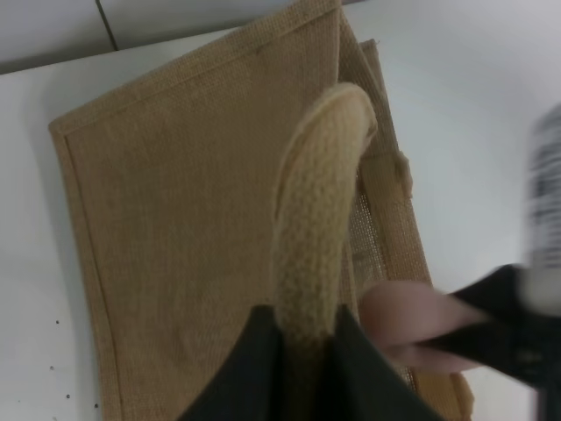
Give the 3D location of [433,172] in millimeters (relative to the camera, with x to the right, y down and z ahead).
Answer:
(126, -29, 439)

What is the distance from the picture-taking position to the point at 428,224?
429 mm

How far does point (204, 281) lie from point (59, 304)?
0.137 meters

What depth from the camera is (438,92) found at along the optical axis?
45.0cm

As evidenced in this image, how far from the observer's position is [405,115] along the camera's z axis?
0.446 meters

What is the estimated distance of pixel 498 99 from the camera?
0.454 m

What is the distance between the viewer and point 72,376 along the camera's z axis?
1.392 feet

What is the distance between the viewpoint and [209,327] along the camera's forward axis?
37.4cm

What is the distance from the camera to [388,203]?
1.369 feet

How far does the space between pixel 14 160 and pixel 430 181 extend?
341 mm

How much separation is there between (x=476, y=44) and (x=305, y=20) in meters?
0.190

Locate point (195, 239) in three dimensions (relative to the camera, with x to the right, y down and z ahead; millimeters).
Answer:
(-60, 23, 379)

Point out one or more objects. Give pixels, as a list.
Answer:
- handle (316,218)

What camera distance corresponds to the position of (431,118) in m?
0.447

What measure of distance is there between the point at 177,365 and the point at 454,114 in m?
0.299
